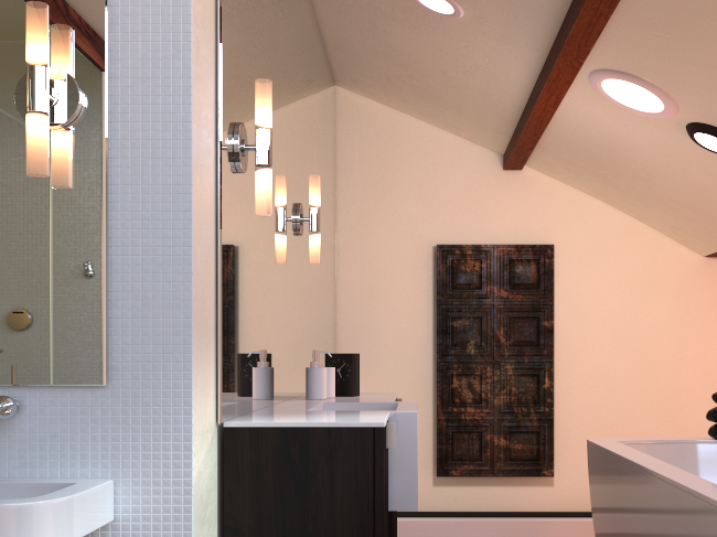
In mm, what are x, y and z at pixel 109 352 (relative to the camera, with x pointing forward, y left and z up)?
(1982, 498, -169)

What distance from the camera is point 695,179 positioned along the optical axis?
4241mm

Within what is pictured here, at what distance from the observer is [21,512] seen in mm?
1644

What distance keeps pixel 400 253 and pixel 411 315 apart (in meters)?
0.35

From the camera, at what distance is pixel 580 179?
205 inches

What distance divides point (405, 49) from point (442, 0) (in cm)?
78

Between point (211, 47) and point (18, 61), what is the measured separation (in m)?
0.41

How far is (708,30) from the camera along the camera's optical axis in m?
2.91

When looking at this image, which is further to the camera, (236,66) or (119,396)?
(236,66)

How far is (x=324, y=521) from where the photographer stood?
218cm

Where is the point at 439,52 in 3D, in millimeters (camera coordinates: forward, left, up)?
(4264, -348, 916)

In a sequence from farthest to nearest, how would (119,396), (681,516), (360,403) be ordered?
(360,403)
(681,516)
(119,396)

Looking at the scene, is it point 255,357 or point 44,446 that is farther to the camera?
point 255,357

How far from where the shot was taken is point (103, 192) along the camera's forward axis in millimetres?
1999

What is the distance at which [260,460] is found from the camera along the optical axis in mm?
2193

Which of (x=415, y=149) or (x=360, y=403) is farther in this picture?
(x=415, y=149)

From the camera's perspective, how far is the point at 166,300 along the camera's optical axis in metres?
1.99

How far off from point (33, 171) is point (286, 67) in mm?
1632

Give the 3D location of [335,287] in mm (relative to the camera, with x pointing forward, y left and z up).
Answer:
(5455, 124, -106)

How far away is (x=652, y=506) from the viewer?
9.37 ft

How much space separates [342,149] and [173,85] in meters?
3.53

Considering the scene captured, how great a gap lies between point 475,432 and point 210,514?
334 cm

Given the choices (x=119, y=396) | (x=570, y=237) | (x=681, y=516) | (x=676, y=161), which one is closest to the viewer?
(x=119, y=396)
